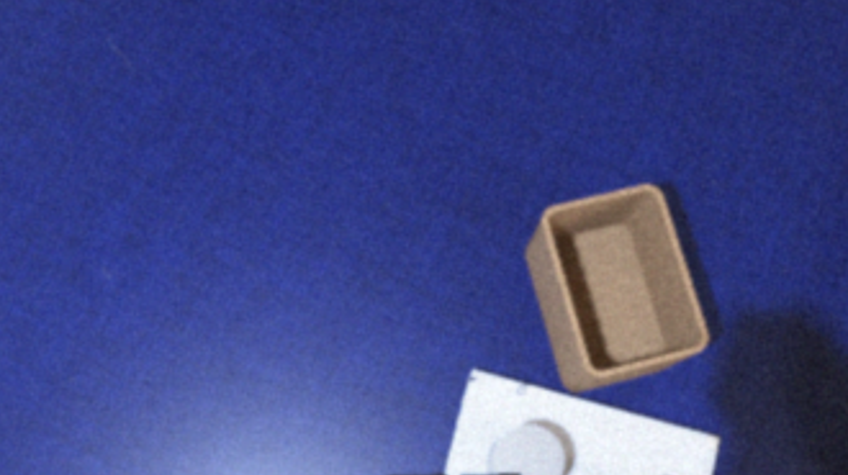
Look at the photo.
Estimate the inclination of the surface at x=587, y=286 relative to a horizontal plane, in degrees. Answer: 0 degrees
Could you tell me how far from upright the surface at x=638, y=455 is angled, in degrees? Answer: 90 degrees
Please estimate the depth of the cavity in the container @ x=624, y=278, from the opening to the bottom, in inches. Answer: 2.0 in
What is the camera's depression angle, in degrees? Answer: 73 degrees
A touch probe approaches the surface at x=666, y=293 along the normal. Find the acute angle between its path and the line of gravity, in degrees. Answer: 90 degrees
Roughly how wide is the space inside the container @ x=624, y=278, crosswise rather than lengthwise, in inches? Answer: 2.0 in
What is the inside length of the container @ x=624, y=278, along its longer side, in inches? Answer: 2.9 in
